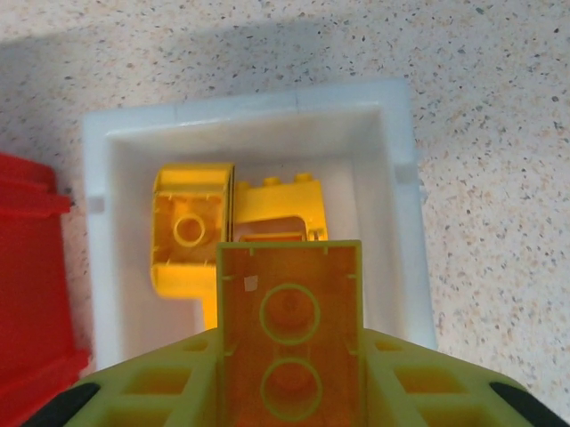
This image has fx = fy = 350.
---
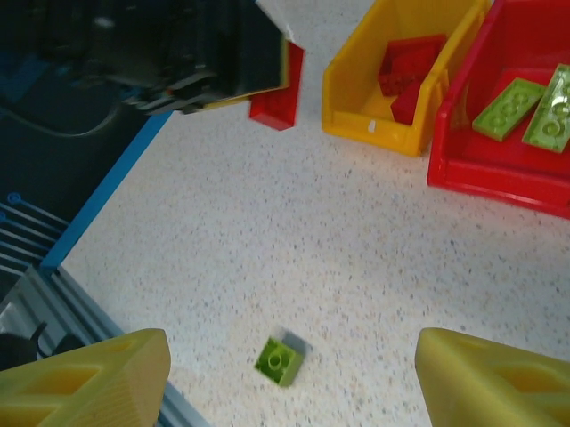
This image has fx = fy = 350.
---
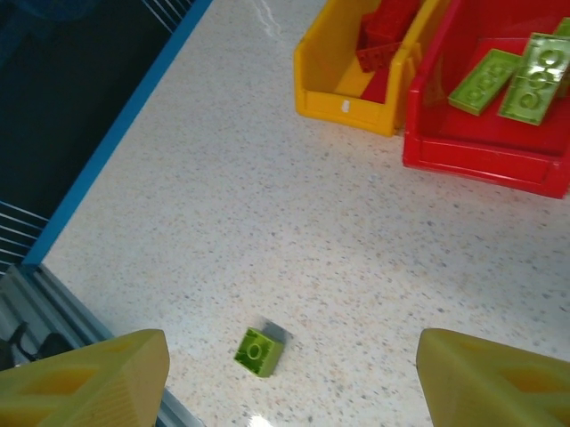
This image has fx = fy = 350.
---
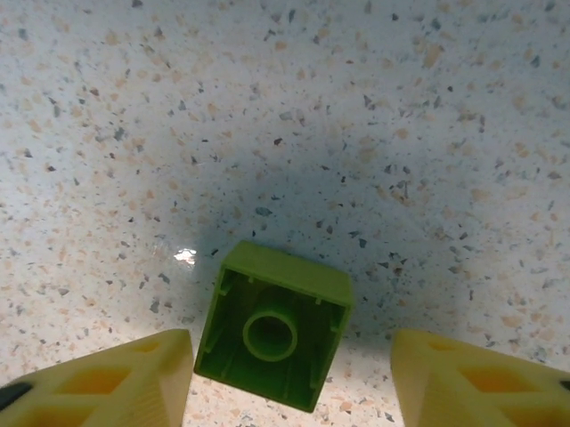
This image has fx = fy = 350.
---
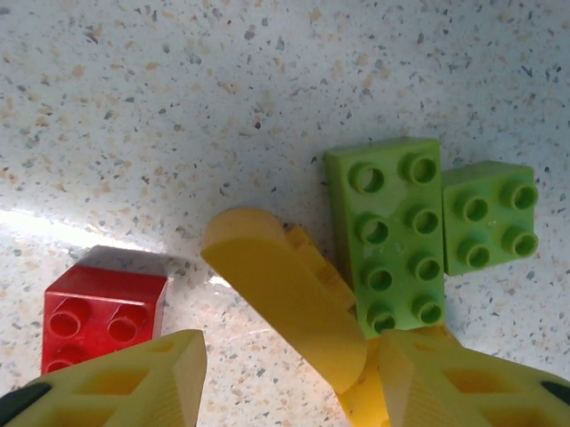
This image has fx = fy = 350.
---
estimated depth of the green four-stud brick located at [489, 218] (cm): 11.2
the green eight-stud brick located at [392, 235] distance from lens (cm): 10.9
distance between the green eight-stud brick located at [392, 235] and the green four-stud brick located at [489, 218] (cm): 3.4
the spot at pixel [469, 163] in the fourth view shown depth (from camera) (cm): 9.0
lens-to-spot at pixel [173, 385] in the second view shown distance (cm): 36.9
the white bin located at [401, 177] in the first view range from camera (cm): 12.1
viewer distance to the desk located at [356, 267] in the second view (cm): 33.9
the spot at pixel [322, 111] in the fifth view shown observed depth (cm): 11.5
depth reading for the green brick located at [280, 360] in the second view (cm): 31.3
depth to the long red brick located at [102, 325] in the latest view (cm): 10.5
